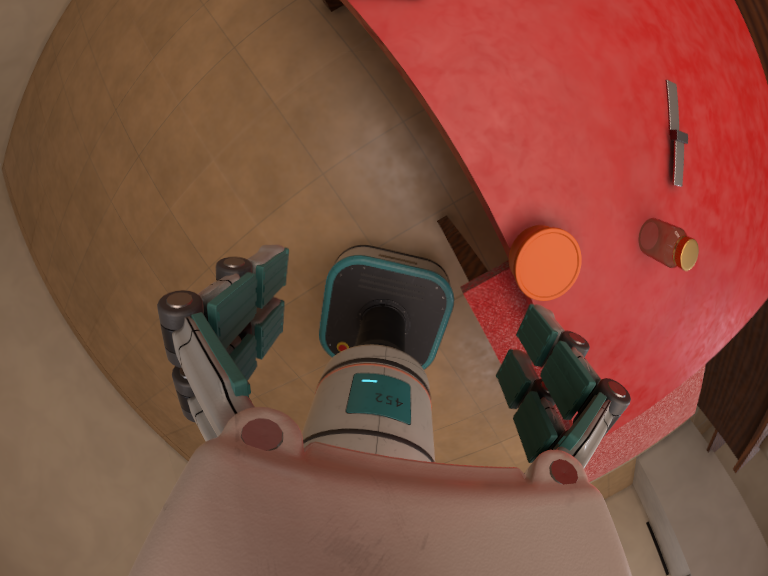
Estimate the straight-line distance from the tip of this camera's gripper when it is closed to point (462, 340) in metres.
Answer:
1.265

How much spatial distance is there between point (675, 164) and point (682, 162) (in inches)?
0.87

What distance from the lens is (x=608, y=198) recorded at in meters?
0.356

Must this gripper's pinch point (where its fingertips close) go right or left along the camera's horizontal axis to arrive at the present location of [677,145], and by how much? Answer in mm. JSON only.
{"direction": "right", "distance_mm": 470}

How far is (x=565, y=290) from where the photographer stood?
1.225 ft

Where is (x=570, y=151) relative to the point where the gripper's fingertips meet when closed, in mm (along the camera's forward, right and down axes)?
(189, 252, -206)

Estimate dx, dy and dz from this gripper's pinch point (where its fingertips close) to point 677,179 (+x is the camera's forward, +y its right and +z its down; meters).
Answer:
(0.159, 0.477, -0.195)

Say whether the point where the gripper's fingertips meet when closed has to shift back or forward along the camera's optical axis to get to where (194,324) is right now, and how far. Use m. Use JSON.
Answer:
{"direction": "back", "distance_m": 0.078}

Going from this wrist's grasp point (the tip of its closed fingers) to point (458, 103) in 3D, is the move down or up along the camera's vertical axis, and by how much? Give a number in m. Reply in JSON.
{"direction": "up", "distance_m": 0.251}

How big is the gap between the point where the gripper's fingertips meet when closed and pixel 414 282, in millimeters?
884

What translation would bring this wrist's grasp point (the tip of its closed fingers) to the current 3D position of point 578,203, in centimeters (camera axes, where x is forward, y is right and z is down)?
(21.7, 27.4, -13.8)

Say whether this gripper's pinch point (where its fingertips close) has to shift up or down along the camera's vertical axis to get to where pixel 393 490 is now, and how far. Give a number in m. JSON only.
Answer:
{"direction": "down", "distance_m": 0.017}

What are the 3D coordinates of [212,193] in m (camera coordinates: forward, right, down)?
(1.128, -0.749, -0.413)

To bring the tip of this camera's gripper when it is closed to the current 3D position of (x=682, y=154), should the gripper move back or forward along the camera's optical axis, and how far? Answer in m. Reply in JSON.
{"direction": "forward", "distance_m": 0.140}

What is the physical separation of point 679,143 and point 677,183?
0.069m

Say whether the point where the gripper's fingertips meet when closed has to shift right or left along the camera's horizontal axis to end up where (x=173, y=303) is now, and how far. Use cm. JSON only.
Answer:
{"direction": "left", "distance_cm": 7.1}

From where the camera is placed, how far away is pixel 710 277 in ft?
1.247

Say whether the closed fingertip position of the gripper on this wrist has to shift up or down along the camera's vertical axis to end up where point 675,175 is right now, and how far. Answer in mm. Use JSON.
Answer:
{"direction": "up", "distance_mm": 200}

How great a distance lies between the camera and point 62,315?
1558mm

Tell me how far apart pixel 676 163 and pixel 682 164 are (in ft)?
0.061
